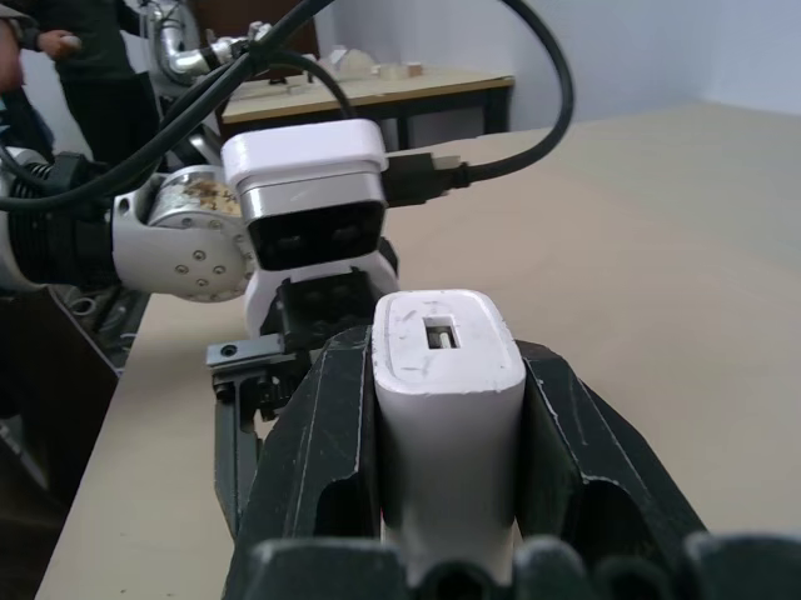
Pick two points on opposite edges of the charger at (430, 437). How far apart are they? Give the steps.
True size ≈ 2.0 cm
Edge pixels: (382, 439), (517, 435)
Apparent size = √((517 − 382)² + (439 − 435)²) = 135 px
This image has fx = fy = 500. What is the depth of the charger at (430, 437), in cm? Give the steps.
Depth = focal length × true size / apparent size = 500 × 2.0 / 135 = 7.4 cm
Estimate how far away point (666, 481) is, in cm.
6.0
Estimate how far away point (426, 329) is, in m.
0.084
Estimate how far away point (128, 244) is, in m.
0.252
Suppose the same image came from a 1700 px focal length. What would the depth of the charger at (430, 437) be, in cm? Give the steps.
Depth = focal length × true size / apparent size = 1700 × 2.0 / 135 = 25.2 cm
